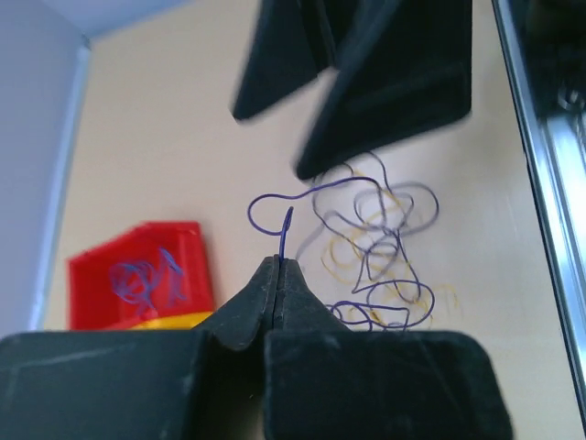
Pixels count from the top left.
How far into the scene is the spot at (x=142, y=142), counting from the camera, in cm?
58.7 cm or so.
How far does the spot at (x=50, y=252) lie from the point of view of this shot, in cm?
Around 61.0 cm.
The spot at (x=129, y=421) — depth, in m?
0.029 m.
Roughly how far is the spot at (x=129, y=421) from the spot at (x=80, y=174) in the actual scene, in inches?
Roughly 28.0 in.
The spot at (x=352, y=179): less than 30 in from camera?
Yes
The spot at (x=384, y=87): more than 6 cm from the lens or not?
Yes
